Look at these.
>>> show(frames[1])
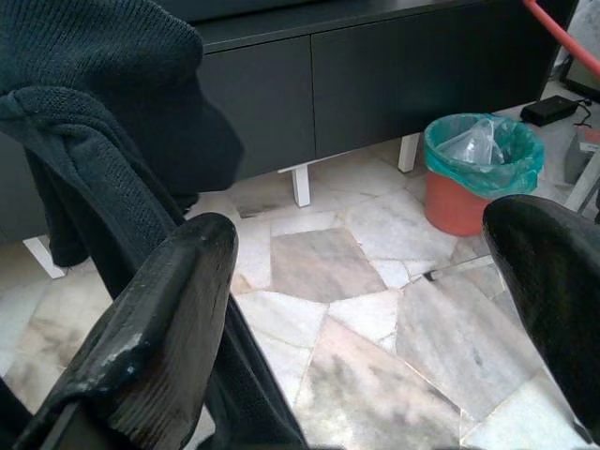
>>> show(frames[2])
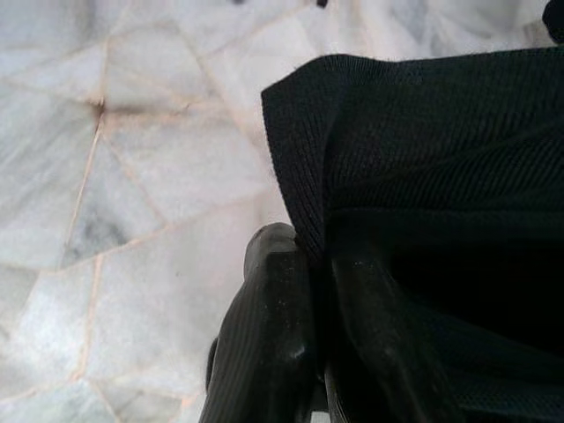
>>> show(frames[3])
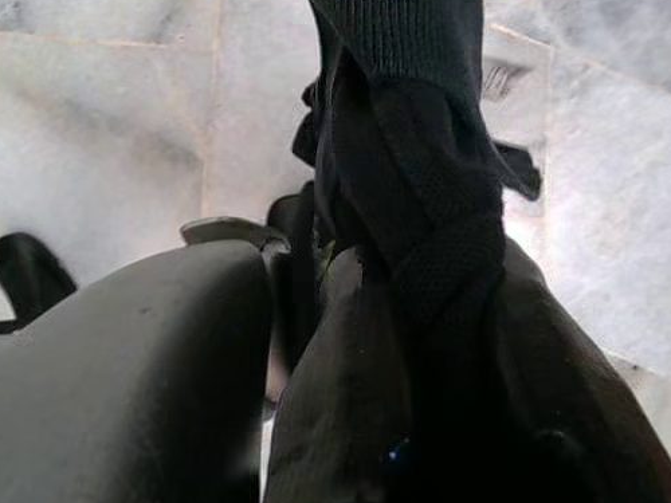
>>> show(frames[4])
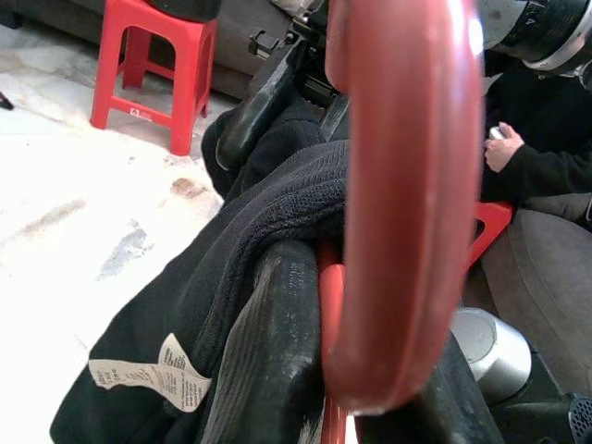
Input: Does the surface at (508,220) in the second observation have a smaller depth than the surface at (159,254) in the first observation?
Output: no
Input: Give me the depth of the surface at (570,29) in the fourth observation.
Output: 24.1 cm
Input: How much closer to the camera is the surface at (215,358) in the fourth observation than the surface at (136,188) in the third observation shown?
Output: 51.0 cm
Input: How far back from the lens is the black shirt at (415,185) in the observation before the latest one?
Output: 7.2 cm
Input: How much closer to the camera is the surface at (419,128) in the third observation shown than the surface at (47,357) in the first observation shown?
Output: 75.4 cm
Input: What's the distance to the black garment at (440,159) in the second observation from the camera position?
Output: 8.9 cm
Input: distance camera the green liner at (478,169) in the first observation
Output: 84.3 cm
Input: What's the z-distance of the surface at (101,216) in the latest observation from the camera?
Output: 104.6 cm
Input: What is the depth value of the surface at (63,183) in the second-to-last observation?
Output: 60.4 cm
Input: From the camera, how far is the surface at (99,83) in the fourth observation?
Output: 113.8 cm
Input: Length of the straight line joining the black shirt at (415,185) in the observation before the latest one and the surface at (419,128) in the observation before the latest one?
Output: 1.0 cm
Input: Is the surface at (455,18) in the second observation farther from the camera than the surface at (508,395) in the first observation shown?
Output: yes
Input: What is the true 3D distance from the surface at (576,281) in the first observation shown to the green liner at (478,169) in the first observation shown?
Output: 85.9 cm
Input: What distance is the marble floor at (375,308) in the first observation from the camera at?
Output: 87.2 cm
